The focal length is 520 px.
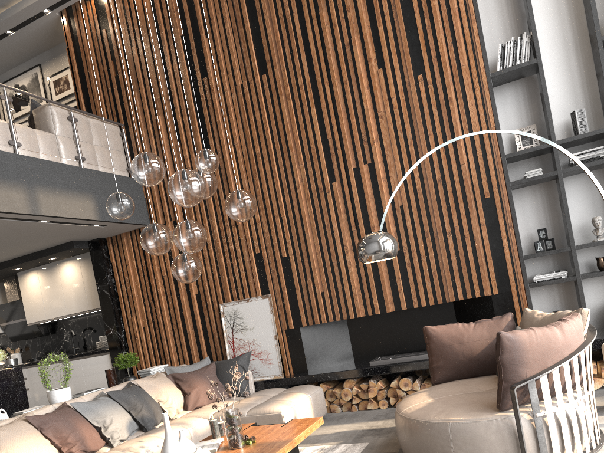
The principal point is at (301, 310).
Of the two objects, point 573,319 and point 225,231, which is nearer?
point 573,319

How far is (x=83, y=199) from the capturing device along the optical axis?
5763mm

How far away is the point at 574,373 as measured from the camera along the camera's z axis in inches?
127

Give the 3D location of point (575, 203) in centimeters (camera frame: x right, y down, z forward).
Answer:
(278, -108, 523)

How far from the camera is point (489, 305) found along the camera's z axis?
524 cm

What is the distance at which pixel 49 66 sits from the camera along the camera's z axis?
308 inches

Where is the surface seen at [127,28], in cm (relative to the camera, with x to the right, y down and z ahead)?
(-223, -362, 661)

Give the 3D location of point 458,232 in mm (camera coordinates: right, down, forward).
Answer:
(1583, -796, 5239)

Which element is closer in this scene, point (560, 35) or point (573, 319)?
point (573, 319)

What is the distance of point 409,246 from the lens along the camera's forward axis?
545 cm

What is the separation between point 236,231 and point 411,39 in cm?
281

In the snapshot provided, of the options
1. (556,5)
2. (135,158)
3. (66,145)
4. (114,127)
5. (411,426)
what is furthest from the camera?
(114,127)

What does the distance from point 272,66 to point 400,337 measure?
3.43 meters

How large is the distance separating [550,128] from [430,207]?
51.7 inches

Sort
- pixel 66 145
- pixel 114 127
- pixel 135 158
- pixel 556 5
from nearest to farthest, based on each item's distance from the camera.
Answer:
pixel 135 158, pixel 556 5, pixel 66 145, pixel 114 127

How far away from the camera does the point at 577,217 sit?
17.2 ft

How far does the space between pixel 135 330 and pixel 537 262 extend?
16.5ft

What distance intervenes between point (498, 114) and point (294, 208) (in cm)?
238

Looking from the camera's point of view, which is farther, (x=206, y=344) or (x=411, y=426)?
(x=206, y=344)

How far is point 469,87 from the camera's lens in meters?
5.07

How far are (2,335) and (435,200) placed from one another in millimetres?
7497

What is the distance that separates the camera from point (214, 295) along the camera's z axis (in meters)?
6.44

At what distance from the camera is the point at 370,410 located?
18.3ft
